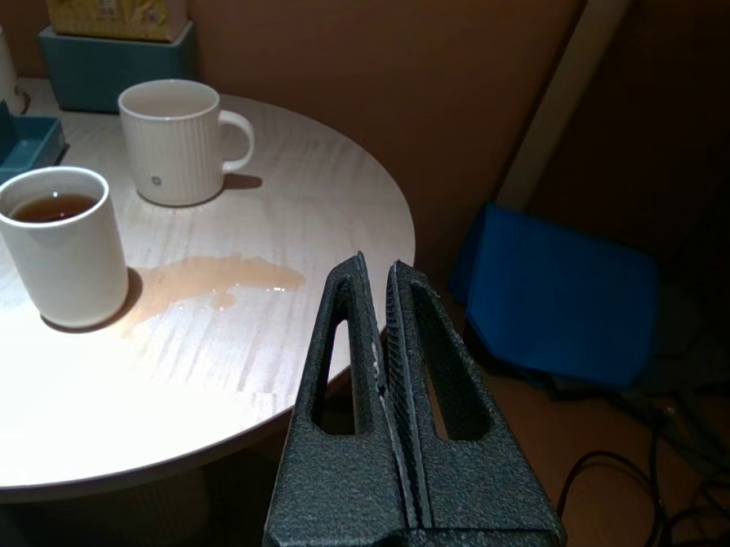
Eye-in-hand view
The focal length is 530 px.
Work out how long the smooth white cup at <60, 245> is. 118 mm, roughly.
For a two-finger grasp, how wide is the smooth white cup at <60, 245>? 69 mm, roughly.
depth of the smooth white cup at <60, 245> That's 335 mm.
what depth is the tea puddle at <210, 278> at 449 mm, roughly.
